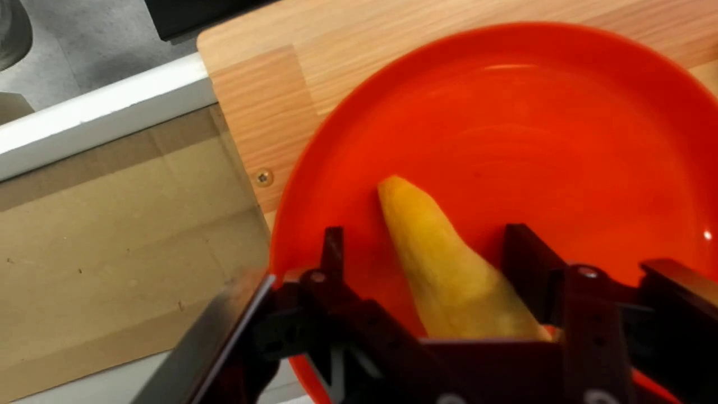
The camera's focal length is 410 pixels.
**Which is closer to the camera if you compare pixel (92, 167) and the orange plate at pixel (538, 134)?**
the orange plate at pixel (538, 134)

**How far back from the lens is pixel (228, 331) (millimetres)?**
94 millimetres

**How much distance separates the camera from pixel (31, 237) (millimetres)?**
283 millimetres

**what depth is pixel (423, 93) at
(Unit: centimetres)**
15.8 centimetres

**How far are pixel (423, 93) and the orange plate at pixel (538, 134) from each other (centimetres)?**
4.7 centimetres

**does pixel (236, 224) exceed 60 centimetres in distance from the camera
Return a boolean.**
false

